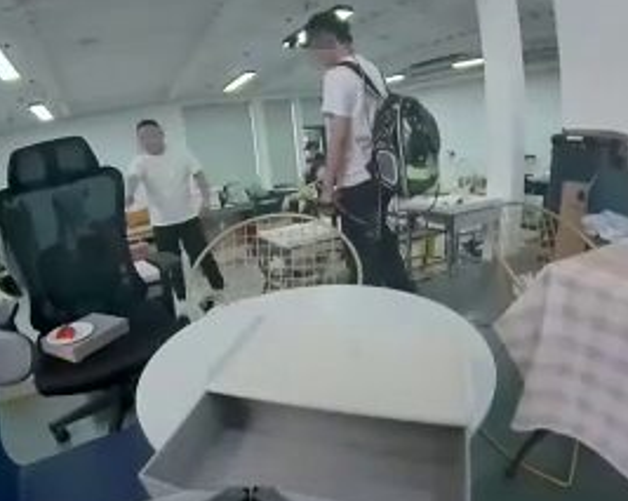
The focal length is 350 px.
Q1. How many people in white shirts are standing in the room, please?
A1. Two people

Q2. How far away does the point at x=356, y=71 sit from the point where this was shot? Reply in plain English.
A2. 1.50 m, roughly.

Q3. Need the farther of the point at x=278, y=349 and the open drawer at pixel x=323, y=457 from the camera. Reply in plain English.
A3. The point at x=278, y=349 is the farther one.

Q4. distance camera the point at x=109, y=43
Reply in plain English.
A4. I'd say 3.49 m.

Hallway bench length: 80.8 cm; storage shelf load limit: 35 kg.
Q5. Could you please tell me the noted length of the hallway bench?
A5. 80.8 cm

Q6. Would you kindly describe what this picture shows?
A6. An office-like room with a round white table holding an open grey box or drawer in the foreground, a black office chair to the left, a table with a checked cloth to the right, and people in white shirts standing behind.

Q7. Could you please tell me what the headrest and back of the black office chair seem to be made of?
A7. Black mesh fabric

